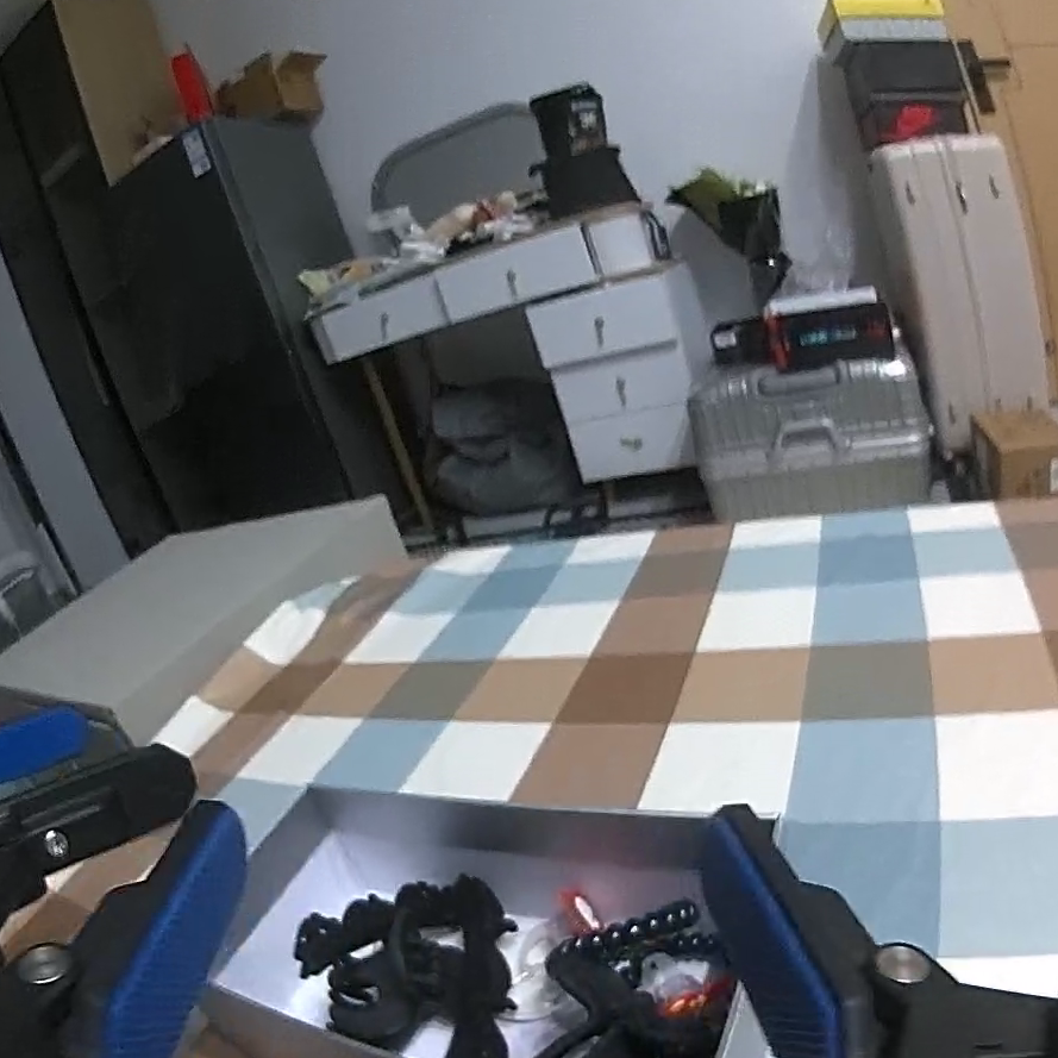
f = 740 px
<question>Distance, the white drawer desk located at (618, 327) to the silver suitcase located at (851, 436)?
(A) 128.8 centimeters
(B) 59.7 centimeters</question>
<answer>B</answer>
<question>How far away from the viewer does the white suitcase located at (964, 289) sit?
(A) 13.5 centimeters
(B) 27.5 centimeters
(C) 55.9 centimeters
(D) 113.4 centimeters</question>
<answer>D</answer>
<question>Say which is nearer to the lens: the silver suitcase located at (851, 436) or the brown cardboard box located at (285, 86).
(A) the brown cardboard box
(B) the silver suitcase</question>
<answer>B</answer>
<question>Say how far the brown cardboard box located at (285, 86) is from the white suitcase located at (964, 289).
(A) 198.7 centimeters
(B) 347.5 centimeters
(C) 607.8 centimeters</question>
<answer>A</answer>
